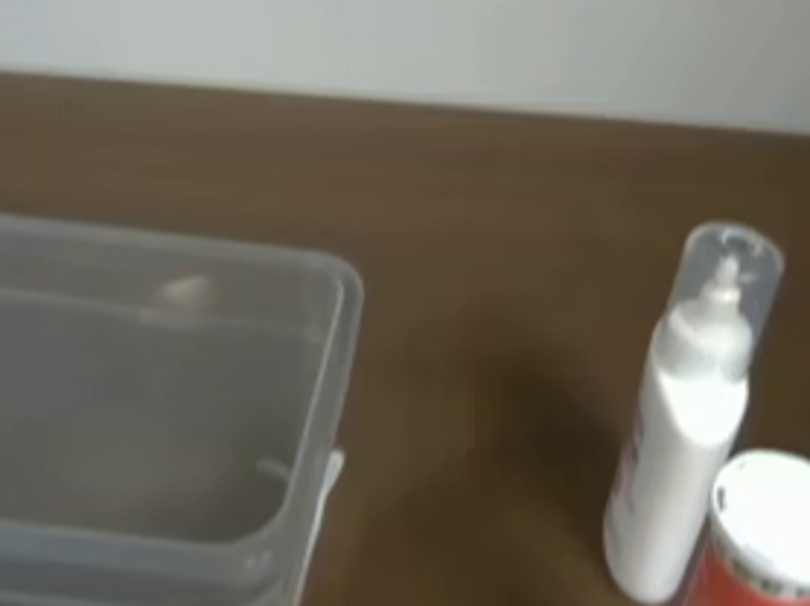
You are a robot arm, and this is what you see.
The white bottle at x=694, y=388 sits 29.8 centimetres from the camera.
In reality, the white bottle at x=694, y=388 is 2.9 centimetres wide.
